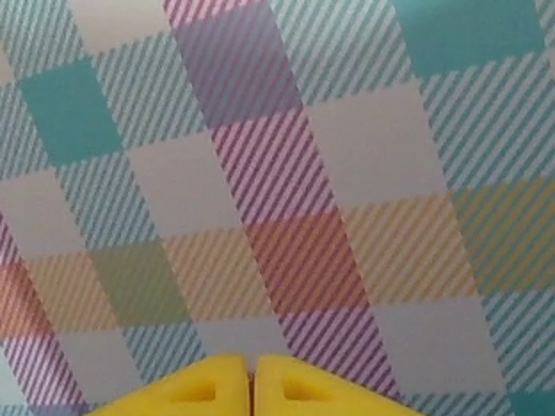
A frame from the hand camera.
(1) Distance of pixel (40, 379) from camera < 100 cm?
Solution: Yes
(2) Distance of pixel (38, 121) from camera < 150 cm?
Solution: Yes
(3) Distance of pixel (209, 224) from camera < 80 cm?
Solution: Yes
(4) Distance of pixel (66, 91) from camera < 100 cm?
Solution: Yes
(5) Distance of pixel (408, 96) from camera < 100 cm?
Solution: Yes
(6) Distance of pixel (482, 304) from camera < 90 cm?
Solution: Yes
